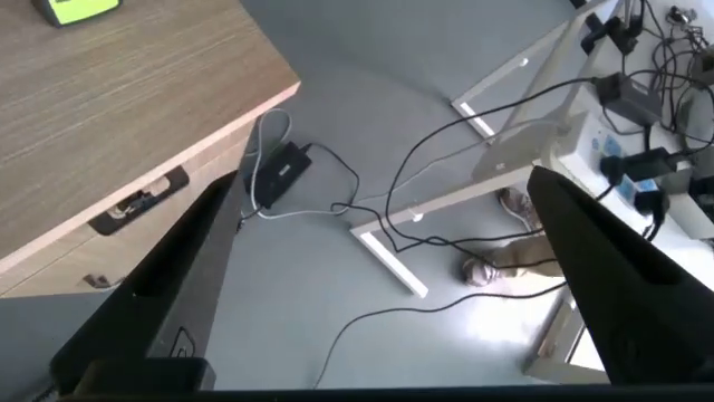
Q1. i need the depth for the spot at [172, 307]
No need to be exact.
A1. approx. 3 in

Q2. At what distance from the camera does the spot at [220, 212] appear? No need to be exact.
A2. approx. 4 in

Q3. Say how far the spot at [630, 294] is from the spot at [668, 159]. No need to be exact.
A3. approx. 21 in

